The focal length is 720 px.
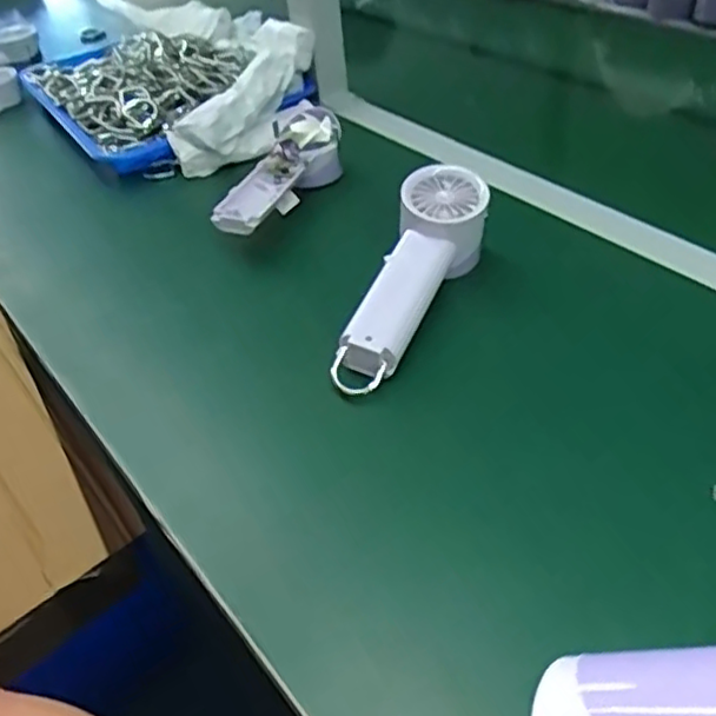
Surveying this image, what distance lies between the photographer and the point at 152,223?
709mm

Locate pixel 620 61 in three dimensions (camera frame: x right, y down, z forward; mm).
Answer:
(379, -429, 1043)

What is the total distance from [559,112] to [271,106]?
56.2cm

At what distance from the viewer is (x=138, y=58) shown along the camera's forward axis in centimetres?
80.6

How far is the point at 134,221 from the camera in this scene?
72.6cm

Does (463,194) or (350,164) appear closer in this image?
(463,194)

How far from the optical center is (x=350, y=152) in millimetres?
688

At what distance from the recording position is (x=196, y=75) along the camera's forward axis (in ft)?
2.620

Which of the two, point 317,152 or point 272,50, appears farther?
point 272,50

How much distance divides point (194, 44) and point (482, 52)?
524 mm

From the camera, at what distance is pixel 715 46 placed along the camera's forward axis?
0.926 meters

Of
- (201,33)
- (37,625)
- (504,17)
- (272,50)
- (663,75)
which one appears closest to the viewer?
(37,625)

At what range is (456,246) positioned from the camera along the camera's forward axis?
20.61 inches

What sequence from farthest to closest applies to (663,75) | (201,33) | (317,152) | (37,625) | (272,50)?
(663,75)
(201,33)
(272,50)
(317,152)
(37,625)

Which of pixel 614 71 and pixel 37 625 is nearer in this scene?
pixel 37 625

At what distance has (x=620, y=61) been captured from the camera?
1.043m

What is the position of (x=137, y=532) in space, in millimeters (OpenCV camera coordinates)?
(-176, 139, 573)

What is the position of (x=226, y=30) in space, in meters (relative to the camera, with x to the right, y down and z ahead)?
(-0.159, -0.397, 0.871)

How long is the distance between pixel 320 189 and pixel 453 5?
70.2cm

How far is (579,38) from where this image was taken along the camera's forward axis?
3.454 feet

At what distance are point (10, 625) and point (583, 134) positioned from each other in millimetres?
964

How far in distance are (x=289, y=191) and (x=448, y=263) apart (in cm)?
18.4

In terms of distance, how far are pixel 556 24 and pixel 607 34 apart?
0.075 metres
